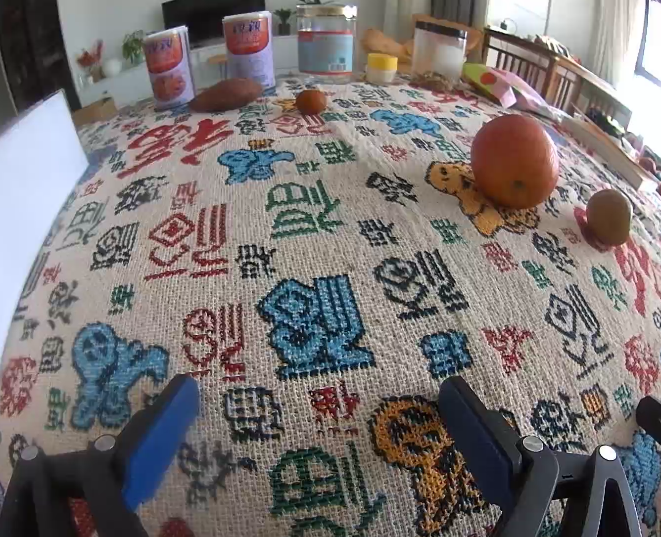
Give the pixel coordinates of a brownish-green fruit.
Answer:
[610,216]

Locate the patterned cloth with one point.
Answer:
(320, 244)

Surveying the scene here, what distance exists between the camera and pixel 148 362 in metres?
0.11

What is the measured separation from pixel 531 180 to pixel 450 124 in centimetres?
17.7

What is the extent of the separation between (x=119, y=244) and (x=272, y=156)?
13.0cm

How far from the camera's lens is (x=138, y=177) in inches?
8.42

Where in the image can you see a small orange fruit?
(310, 101)

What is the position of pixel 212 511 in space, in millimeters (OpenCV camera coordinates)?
(-40, 83, 75)

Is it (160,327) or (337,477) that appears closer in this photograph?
(337,477)

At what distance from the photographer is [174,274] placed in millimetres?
144

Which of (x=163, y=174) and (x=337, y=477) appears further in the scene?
(x=163, y=174)

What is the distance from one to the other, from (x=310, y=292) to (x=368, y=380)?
1.93 inches

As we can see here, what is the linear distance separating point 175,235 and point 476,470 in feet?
0.61

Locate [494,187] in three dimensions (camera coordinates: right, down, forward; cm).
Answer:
(11.0, -5.6, 18.0)

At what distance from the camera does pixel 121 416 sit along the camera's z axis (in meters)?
0.09

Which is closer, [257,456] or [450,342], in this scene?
[257,456]

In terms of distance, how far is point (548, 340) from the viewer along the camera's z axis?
123mm

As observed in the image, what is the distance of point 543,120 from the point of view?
1.305 ft

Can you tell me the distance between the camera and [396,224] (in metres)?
0.17

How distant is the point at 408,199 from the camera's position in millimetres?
192

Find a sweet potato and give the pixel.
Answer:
[226, 94]
